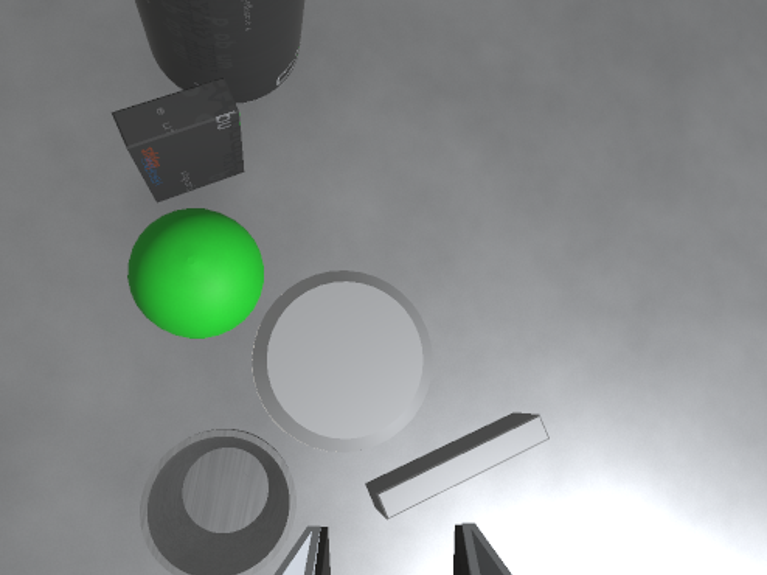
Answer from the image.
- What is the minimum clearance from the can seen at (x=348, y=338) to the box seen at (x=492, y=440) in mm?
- Around 33 mm
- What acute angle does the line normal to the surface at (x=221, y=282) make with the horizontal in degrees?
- Around 60 degrees
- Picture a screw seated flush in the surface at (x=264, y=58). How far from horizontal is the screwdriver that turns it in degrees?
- Around 0 degrees
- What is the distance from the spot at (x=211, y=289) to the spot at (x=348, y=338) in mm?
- Around 95 mm
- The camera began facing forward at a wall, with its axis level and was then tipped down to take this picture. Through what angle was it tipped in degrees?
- Around 76 degrees
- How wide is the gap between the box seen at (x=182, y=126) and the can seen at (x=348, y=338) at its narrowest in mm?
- Around 78 mm
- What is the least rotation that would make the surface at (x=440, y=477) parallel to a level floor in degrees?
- Around 0 degrees
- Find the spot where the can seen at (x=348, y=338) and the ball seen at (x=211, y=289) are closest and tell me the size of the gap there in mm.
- Around 12 mm
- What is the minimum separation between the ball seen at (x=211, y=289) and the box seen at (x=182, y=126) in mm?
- Around 16 mm
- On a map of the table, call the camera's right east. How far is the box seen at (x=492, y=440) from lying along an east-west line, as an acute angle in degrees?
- Around 23 degrees
